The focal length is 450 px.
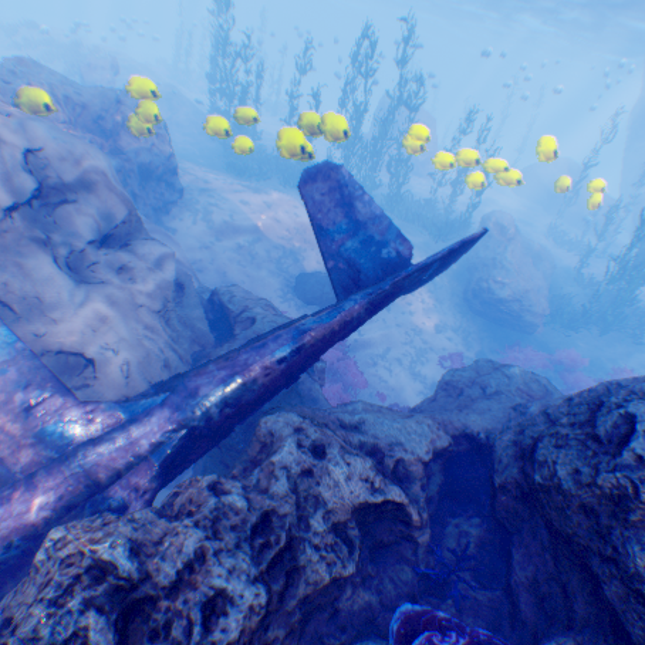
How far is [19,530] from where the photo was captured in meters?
4.93

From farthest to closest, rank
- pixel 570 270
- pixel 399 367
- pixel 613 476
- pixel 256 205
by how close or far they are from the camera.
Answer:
pixel 570 270 > pixel 256 205 > pixel 399 367 > pixel 613 476

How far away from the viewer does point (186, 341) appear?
8598 mm

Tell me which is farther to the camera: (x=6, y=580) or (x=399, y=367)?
(x=399, y=367)

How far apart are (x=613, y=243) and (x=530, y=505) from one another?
30886mm

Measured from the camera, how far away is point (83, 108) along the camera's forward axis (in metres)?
13.3

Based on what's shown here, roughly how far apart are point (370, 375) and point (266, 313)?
620 centimetres

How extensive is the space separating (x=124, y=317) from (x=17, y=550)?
11.0ft

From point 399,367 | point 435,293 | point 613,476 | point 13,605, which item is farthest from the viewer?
point 435,293

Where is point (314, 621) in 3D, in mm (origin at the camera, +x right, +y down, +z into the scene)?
(-65, 3007, 4640)

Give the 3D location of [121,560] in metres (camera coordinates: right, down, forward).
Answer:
(-1.52, 1.81, 3.58)

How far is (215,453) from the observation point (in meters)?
7.01

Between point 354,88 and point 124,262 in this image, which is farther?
point 354,88

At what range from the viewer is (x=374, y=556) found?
16.9ft

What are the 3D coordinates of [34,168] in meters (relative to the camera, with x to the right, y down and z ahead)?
(-4.38, -2.37, 7.20)

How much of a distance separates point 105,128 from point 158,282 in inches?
324

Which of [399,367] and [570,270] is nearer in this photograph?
[399,367]

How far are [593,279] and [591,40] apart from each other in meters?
29.7

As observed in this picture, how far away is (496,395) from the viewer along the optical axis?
23.8ft

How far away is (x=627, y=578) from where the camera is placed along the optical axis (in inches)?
131

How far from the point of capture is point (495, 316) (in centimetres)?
1784

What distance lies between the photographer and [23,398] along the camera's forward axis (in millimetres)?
5330

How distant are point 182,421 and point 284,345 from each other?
151 centimetres
